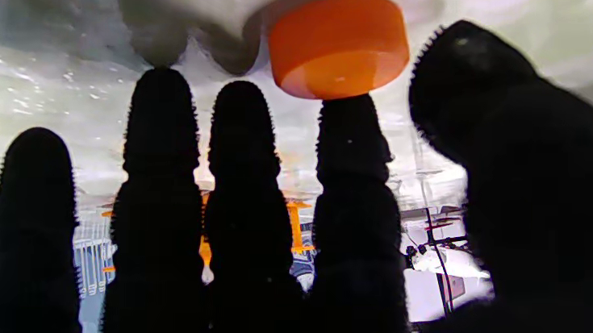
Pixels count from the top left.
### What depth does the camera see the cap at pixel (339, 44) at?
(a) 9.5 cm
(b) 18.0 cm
a

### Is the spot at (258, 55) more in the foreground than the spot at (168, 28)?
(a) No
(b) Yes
a

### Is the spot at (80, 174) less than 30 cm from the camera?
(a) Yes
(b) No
a

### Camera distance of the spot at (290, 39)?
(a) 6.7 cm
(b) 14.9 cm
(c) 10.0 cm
c

